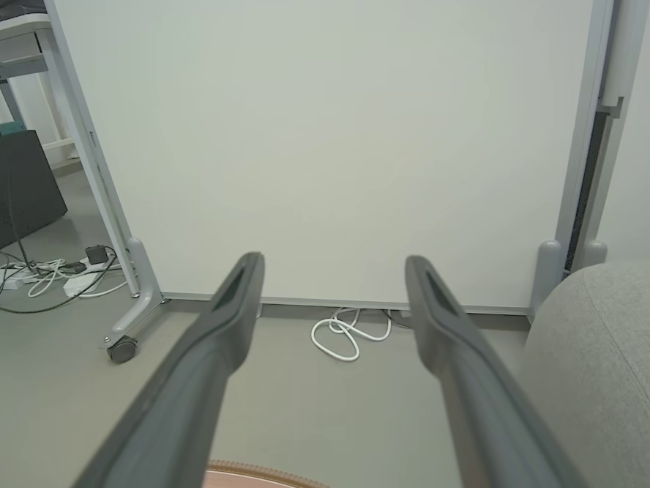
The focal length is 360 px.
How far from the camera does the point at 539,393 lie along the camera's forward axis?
412 mm

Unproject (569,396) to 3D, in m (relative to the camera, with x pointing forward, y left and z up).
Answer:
(0.336, -0.238, -0.148)

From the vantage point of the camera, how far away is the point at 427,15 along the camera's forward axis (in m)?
0.568

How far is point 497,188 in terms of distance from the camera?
0.666 m

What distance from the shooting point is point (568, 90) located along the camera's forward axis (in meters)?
0.568

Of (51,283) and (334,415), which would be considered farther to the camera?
(51,283)

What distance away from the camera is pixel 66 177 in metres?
2.834

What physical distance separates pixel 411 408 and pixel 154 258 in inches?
28.49

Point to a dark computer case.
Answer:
(1,187)

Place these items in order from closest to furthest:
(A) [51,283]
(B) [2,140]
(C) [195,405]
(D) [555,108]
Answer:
(C) [195,405] < (D) [555,108] < (A) [51,283] < (B) [2,140]

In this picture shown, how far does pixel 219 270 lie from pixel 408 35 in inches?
26.19

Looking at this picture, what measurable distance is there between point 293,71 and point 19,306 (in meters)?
1.186

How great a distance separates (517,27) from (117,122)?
31.32 inches

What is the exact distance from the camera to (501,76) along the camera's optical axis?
0.582 metres

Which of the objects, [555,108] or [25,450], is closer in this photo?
[555,108]

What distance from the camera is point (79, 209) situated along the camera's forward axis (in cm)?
210.9

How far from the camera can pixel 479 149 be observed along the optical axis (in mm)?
641

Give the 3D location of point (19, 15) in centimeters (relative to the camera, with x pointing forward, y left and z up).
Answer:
(82.4, 71.6, 53.6)
